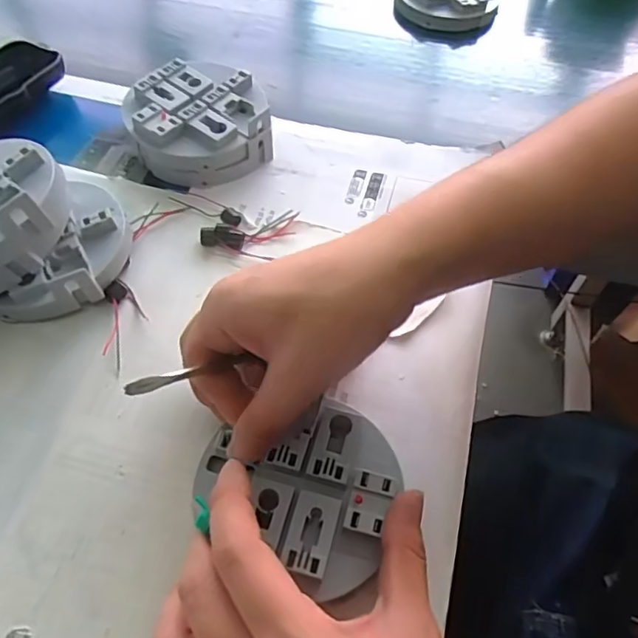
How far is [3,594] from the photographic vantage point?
269mm

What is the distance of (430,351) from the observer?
1.129ft

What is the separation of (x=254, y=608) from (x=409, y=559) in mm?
77

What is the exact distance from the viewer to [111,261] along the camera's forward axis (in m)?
0.363

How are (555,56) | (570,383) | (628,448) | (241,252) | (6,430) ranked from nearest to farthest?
(6,430)
(241,252)
(628,448)
(555,56)
(570,383)

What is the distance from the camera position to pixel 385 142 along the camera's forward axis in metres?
0.452

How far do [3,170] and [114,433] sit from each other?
0.164 metres

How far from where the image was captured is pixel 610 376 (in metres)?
1.024

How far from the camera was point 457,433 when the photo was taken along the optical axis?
1.067 ft

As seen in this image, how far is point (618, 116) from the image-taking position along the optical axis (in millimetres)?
282

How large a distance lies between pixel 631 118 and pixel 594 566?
28.5 cm

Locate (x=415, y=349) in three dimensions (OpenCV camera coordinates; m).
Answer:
(0.058, 0.018, 0.345)

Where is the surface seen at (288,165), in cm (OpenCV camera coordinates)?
(-2.3, -11.6, 43.6)

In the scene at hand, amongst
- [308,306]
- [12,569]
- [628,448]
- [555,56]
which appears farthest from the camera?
[555,56]

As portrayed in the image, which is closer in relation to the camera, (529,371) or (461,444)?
(461,444)

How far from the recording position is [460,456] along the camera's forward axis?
0.320m

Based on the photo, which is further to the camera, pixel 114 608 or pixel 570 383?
pixel 570 383

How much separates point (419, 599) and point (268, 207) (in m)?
0.273

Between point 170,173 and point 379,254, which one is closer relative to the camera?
point 379,254

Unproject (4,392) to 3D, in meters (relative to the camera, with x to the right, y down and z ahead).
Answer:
(-0.179, 0.042, 0.327)

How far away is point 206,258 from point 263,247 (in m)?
0.039

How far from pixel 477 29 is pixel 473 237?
40.3 cm

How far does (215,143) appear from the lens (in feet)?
1.306
